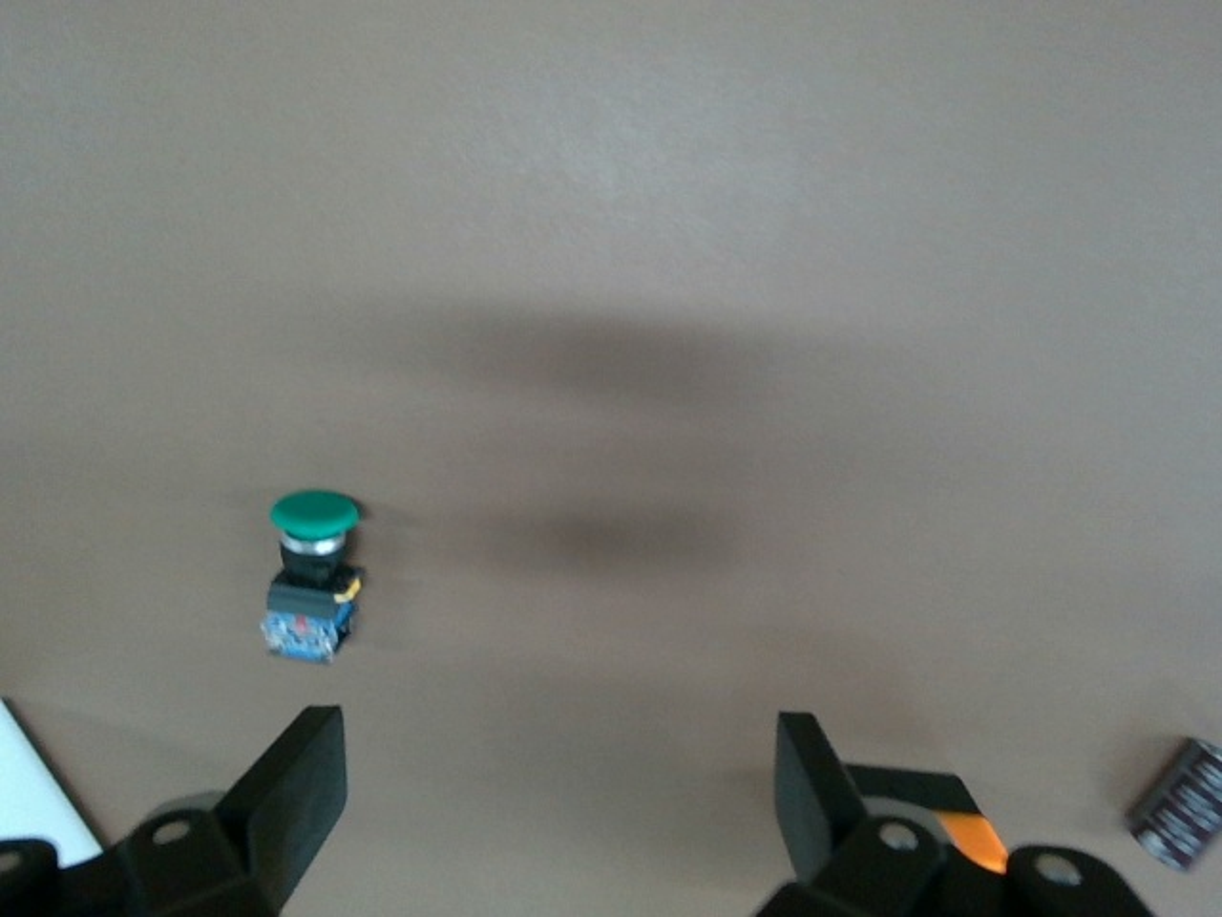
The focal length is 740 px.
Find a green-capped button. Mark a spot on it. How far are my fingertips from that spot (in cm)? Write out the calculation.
Where the fingertips would meet: at (567, 730), depth ≈ 16.4 cm
Green-capped button: at (308, 514), depth ≈ 34.2 cm
Forward = object depth - fingertip depth = 34.2 - 16.4 = 17.8 cm
Right of the fingertips ≈ -13.2 cm
Down from the fingertips ≈ -3.5 cm
Total distance = √(forward² + right² + down²) = √(17.8² + (-13.2)² + (-3.5)²) = 22.4 cm
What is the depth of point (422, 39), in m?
0.304
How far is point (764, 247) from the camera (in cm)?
32.3
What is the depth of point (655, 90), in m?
0.306
